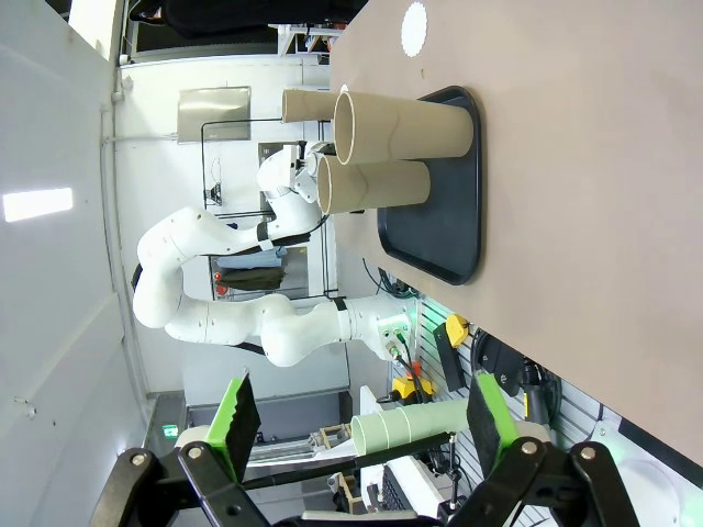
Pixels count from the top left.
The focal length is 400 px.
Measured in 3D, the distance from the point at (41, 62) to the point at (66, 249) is 163cm.
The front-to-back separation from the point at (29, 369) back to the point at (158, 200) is 191cm.
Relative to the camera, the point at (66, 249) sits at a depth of 284cm.
